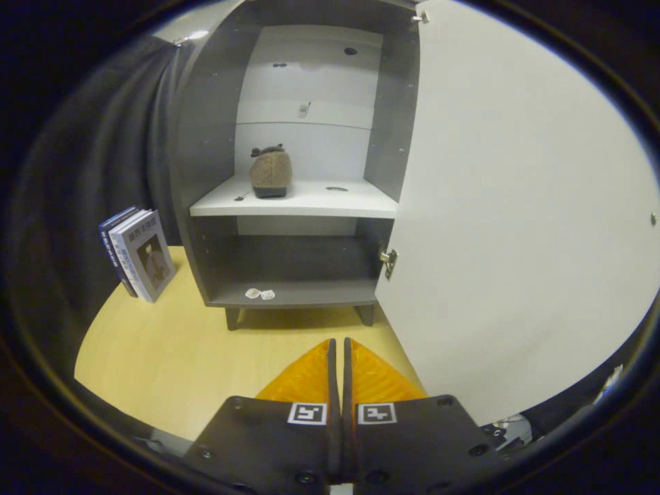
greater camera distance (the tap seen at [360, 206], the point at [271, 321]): no tap in this image
open door position in the image: [517, 206]
the wooden table seen at [173, 357] depth from viewpoint: 13.8 in
the single shoe camera range: 12.6 in
